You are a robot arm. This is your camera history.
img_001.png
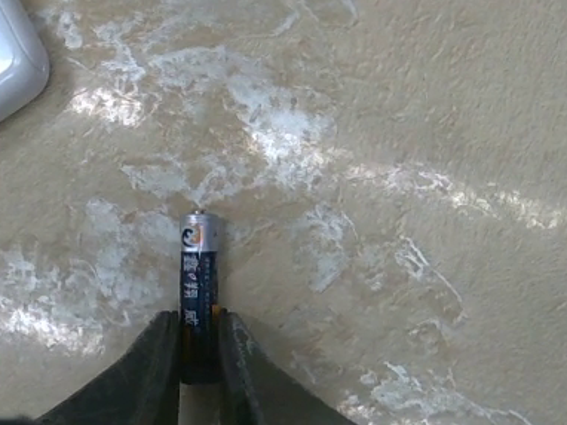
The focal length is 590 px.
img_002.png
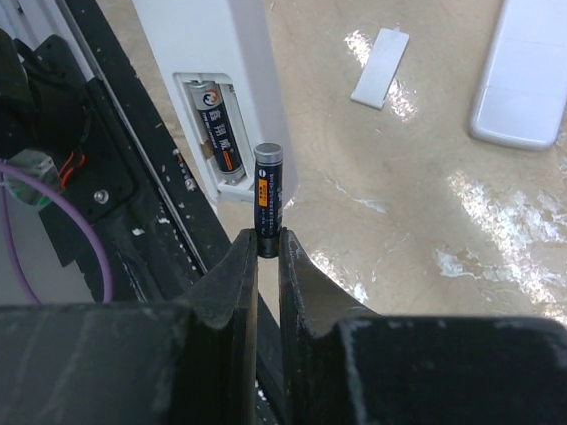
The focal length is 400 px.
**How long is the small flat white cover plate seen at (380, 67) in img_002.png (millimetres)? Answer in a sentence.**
The estimated length of the small flat white cover plate seen at (380, 67) in img_002.png is 62 mm.

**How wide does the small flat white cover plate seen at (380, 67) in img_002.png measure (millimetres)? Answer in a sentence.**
The real width of the small flat white cover plate seen at (380, 67) in img_002.png is roughly 24 mm.

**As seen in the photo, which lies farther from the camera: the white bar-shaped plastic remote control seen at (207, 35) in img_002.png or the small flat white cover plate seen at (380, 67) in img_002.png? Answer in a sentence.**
Between the white bar-shaped plastic remote control seen at (207, 35) in img_002.png and the small flat white cover plate seen at (380, 67) in img_002.png, the object deeper in the scene is the small flat white cover plate.

